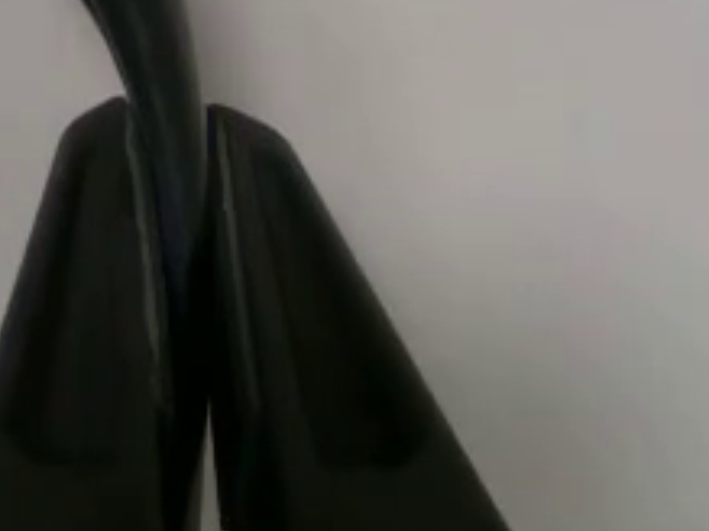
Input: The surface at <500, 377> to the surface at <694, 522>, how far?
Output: Straight line: 1.2 inches.
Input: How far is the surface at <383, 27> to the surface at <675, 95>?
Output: They're about 1.6 inches apart.
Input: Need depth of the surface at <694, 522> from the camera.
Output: Estimated at 5.7 inches.
